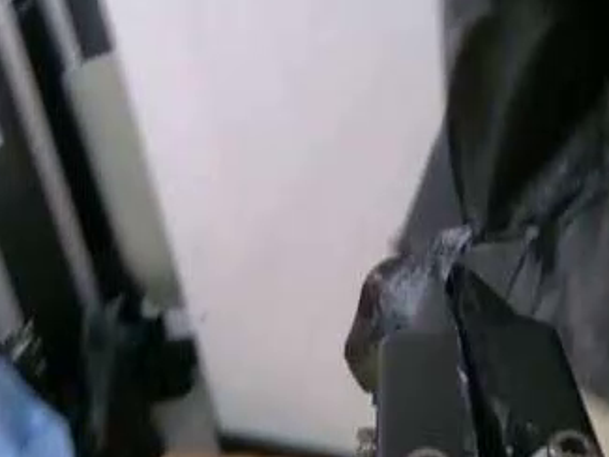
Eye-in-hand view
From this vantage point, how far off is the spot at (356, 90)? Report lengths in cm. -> About 60.6 cm.
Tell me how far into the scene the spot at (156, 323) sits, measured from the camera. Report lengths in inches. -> Looks like 51.9 in.
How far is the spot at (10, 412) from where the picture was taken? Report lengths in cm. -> About 74.8 cm.
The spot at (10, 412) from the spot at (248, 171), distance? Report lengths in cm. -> About 34.8 cm apart.
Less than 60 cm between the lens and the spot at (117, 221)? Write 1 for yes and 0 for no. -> 0
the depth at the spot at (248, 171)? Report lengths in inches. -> Estimated at 29.3 in.
